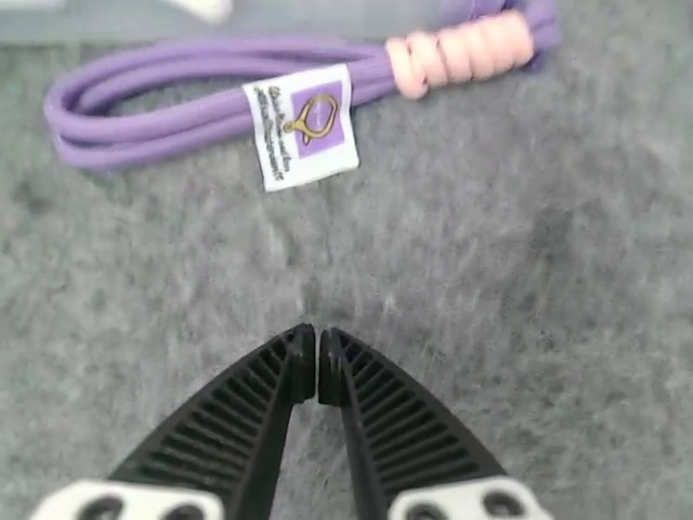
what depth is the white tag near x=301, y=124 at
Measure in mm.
Approx. 141 mm
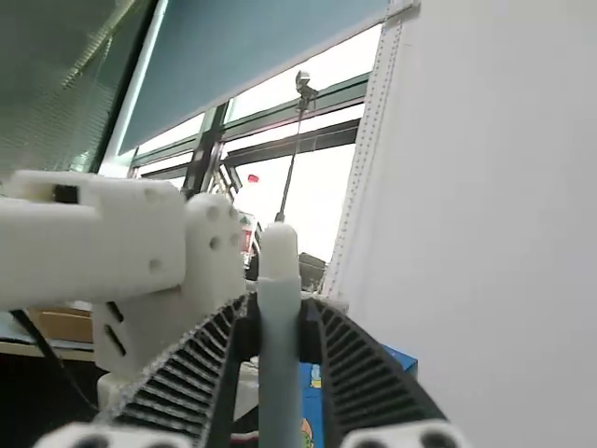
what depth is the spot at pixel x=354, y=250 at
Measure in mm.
Approx. 632 mm
